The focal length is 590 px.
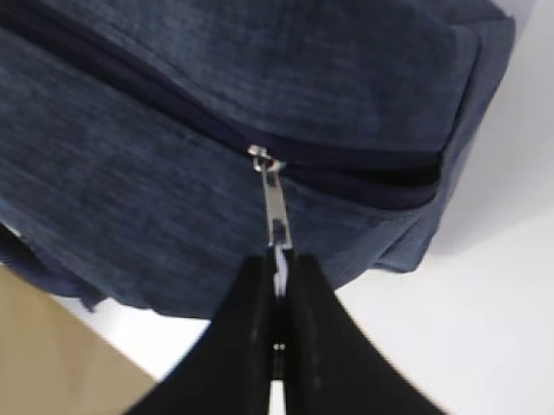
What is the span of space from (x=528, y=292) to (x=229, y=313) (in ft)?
0.78

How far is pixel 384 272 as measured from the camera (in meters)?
0.32

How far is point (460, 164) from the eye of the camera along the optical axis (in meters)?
0.30

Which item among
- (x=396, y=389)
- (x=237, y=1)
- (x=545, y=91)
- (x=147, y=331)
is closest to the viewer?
(x=396, y=389)

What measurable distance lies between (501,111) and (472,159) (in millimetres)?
27

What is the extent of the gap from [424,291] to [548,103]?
11.3 cm

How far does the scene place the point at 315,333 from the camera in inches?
3.47

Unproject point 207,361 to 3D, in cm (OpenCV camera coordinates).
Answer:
(-0.9, 2.1, 8.2)

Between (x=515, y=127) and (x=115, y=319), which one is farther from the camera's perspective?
(x=115, y=319)

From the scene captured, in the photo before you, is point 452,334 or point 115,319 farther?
point 115,319

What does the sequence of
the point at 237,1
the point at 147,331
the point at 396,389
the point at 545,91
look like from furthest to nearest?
1. the point at 147,331
2. the point at 545,91
3. the point at 237,1
4. the point at 396,389

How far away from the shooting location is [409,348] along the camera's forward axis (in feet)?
1.05

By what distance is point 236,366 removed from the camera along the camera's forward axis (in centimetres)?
8.0

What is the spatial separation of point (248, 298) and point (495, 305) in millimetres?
232

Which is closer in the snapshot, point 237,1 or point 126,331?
point 237,1

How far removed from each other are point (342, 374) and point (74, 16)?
119 millimetres

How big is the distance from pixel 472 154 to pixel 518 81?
4.1cm

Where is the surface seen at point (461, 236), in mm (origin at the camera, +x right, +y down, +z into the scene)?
(94, 15, 301)

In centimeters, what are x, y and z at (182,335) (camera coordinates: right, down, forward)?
(-6.1, 8.3, 38.9)

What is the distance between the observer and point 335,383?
0.250 ft

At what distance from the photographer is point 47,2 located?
15.3 centimetres

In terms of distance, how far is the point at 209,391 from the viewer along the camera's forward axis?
0.244 feet

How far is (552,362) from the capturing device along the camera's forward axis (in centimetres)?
28.8
